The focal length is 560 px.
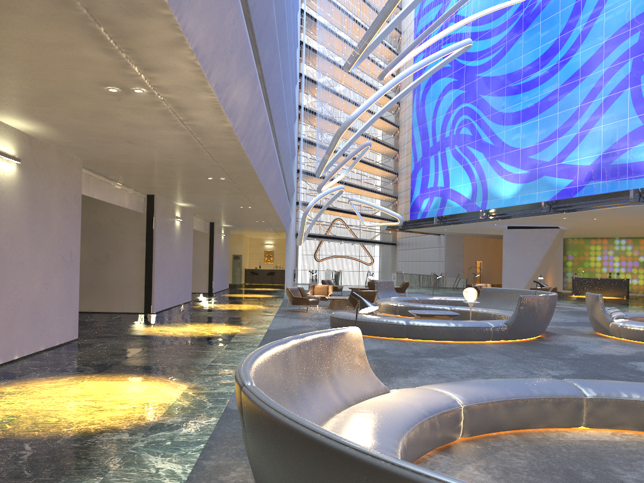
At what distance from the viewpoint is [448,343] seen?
36.7ft

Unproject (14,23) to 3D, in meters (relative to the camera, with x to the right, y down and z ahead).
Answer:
(-2.51, -1.93, 4.55)

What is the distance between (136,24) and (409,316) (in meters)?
13.1

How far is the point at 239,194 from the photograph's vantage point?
15.8 meters

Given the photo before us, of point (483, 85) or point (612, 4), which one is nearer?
point (612, 4)

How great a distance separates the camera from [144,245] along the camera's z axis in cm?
1608

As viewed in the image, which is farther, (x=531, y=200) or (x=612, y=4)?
(x=531, y=200)

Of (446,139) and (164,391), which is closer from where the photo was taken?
(164,391)

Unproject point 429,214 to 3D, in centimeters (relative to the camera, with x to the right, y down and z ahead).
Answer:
(765, -325, 3954)

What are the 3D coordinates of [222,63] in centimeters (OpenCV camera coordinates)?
(-108, -215, 608)

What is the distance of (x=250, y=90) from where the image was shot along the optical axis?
25.8ft

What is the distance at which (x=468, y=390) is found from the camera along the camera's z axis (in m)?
5.11

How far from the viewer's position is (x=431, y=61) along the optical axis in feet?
84.7

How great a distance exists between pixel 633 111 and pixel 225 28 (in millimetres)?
23304

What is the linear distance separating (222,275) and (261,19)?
795 inches

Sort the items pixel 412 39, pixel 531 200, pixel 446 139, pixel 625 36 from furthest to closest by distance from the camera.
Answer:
1. pixel 412 39
2. pixel 446 139
3. pixel 531 200
4. pixel 625 36

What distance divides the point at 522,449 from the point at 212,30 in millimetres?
4718

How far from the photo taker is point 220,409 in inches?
230

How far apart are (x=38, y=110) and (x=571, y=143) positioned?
83.7 feet

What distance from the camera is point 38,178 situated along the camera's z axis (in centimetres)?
894

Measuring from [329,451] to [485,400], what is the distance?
361 cm

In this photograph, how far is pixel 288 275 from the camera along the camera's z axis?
3240cm

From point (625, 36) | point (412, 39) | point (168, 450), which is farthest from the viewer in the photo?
point (412, 39)
